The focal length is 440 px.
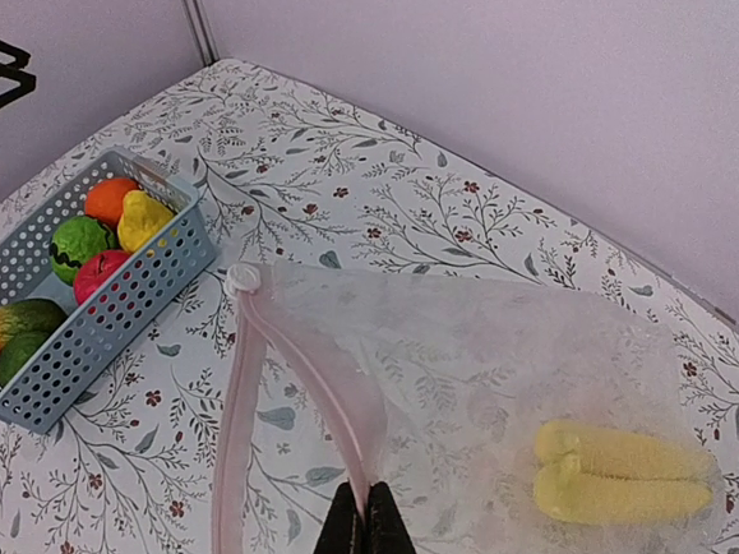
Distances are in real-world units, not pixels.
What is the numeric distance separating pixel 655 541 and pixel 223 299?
434 mm

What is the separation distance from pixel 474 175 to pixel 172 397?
1.289 ft

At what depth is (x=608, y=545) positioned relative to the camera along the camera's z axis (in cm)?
24.3

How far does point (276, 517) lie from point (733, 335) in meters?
0.450

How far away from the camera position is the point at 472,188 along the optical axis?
46.9 centimetres

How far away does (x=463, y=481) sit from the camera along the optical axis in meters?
0.289

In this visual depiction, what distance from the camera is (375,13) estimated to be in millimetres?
459

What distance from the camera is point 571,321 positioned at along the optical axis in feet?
1.181

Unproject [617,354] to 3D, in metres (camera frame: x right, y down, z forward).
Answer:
(0.217, 0.067, 0.335)

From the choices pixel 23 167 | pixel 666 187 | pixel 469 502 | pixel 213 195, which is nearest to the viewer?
pixel 469 502

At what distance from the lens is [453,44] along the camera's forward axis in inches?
16.43

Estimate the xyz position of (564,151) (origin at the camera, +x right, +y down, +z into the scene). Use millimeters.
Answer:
(203, -130, 408)

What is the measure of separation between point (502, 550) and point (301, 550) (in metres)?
0.142

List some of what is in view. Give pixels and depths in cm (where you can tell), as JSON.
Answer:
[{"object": "pink zipper", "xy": [229, 432]}, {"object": "zip-top bag", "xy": [484, 342], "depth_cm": 35.7}]

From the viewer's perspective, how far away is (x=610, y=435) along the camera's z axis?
10.63 inches

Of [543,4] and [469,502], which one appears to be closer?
[469,502]

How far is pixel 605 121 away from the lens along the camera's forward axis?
35.1 centimetres

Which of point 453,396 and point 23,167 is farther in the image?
point 23,167
